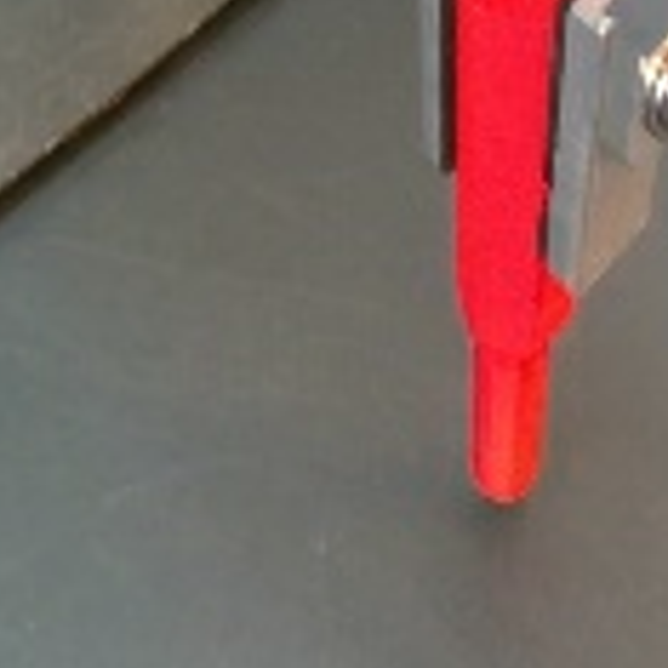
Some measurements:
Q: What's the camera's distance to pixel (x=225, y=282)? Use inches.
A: About 9.9 in.
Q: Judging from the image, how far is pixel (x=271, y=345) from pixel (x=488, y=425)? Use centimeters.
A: About 7.2 cm.
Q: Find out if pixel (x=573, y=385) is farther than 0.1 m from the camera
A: Yep.
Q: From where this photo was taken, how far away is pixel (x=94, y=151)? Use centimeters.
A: About 28.5 cm.
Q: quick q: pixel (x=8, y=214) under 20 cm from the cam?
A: Nope.
